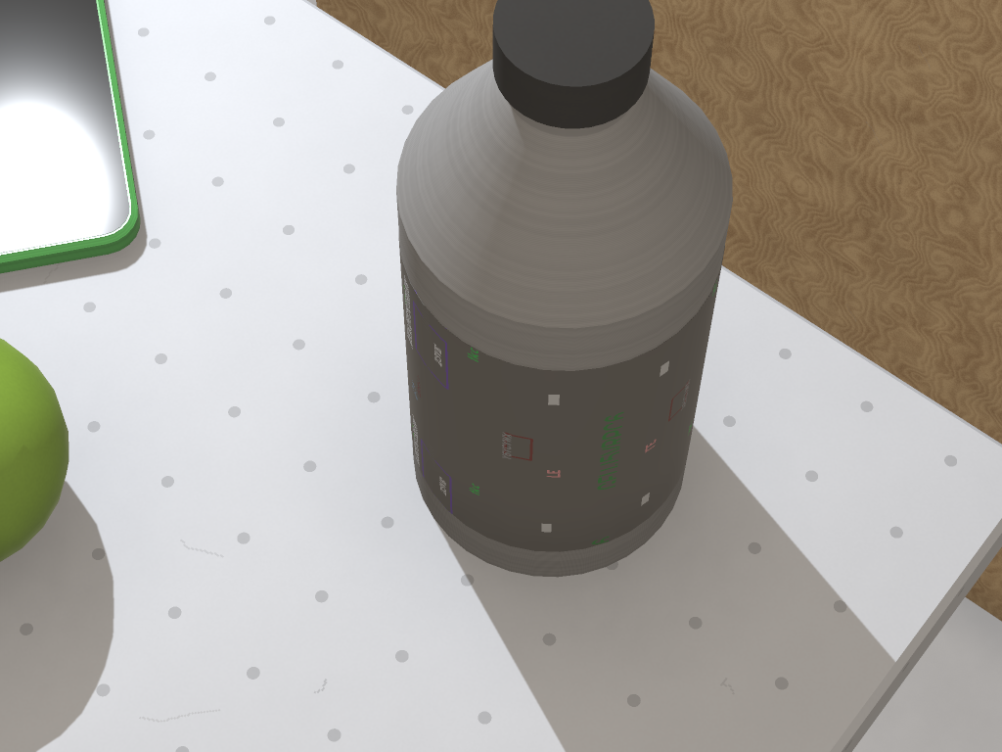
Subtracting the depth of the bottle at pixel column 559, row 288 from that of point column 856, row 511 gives five inches.
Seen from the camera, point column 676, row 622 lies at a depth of twenty-one inches.
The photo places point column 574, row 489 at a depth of nineteen inches.
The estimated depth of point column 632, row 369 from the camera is eighteen inches.
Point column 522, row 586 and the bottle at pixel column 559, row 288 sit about five inches from each other.
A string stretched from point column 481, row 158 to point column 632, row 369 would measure two inches.
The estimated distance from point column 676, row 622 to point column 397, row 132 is six inches.
